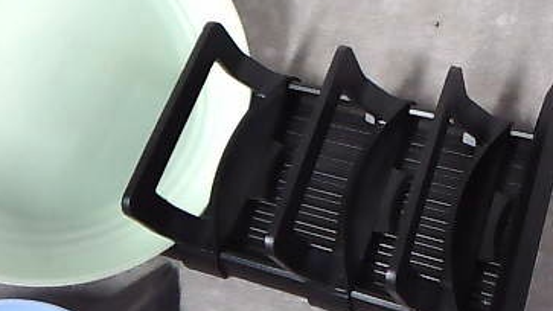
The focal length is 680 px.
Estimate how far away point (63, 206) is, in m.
0.34
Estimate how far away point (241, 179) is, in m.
0.36
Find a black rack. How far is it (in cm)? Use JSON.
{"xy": [357, 201], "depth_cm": 34.2}
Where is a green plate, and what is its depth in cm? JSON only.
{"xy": [43, 3], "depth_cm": 34.7}
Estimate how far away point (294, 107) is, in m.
0.39
